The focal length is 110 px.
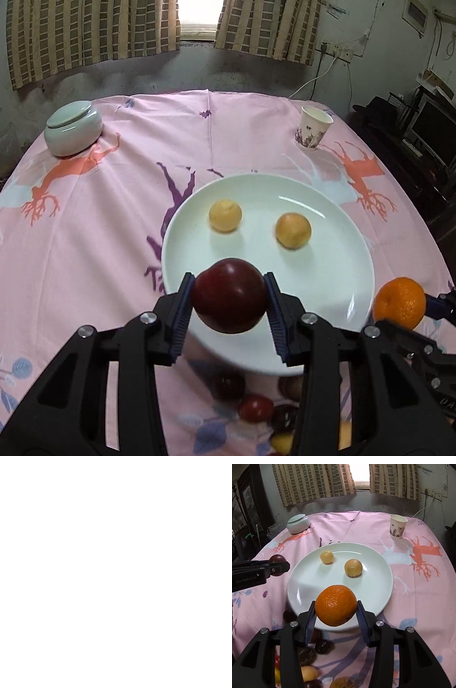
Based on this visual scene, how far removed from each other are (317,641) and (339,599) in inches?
4.87

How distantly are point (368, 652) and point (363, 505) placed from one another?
1155mm

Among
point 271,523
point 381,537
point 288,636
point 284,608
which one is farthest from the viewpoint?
point 271,523

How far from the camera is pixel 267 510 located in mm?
1075

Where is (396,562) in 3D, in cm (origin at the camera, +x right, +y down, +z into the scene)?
(15.4, -3.9, 28.4)

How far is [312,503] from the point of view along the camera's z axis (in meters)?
1.001

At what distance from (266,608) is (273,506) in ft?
5.439

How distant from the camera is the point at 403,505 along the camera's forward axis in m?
0.760

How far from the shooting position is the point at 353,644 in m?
0.170

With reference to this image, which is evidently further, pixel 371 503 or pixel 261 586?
pixel 371 503

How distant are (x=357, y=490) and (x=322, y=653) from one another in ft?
3.899

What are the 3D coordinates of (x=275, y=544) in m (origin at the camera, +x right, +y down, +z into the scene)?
(-0.367, -0.174, 0.476)

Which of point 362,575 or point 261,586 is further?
point 261,586

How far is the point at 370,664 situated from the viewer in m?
0.138

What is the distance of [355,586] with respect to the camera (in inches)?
9.79

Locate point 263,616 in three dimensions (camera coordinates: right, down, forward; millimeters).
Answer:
(-225, 114, 220)

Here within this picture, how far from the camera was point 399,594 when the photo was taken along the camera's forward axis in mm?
221

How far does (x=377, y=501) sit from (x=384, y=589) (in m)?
1.012

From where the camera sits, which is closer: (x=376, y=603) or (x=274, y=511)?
(x=376, y=603)

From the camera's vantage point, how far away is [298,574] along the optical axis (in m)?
0.278

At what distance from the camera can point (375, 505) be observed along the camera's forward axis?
34.09 inches

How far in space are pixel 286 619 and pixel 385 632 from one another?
8.47 inches

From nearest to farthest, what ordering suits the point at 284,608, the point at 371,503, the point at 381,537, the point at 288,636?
the point at 288,636 → the point at 284,608 → the point at 381,537 → the point at 371,503
